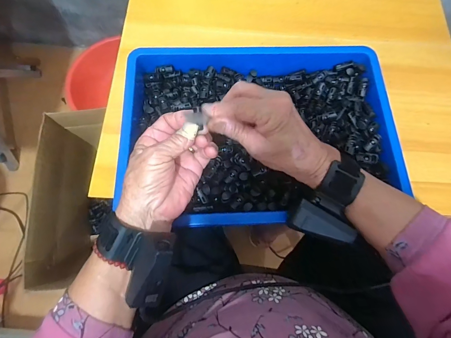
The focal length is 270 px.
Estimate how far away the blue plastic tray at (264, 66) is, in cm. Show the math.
Opposite edges: (120, 132), (395, 121)
Physical span: about 40.9 cm
Apparent span = sqrt((395 - 120)^2 + (132 - 121)^2) = 275 px
Distance from the camera = focal length * physical span / apparent span = 270 * 40.9 / 275 = 40.2 cm
